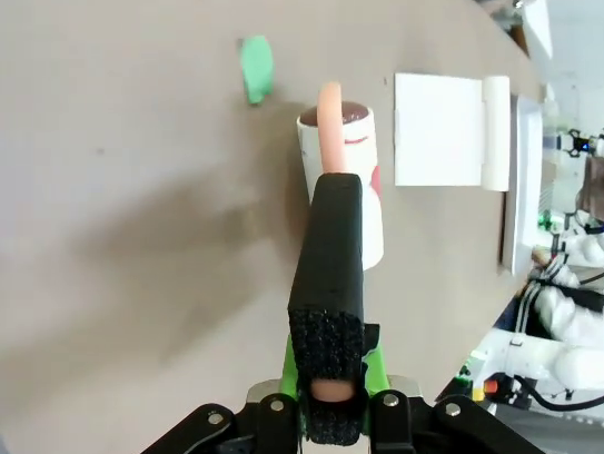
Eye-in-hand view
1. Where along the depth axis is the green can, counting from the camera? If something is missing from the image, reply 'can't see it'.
can't see it
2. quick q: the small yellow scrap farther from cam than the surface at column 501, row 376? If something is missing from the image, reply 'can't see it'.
can't see it
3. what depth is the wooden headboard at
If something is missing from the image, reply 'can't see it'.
can't see it
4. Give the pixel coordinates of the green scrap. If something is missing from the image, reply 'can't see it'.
column 257, row 69
